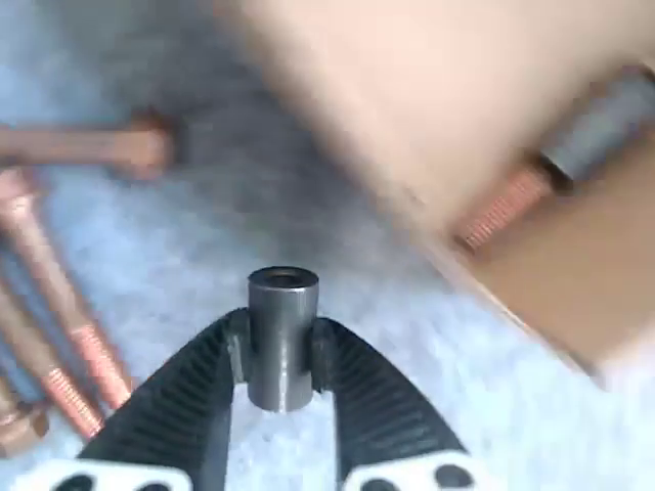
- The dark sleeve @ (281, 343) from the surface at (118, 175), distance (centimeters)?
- Estimated: 6.8 cm.
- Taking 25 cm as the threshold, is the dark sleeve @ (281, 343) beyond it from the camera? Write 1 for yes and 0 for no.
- 0
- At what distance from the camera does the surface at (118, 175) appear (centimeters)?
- 13.2 cm or so.
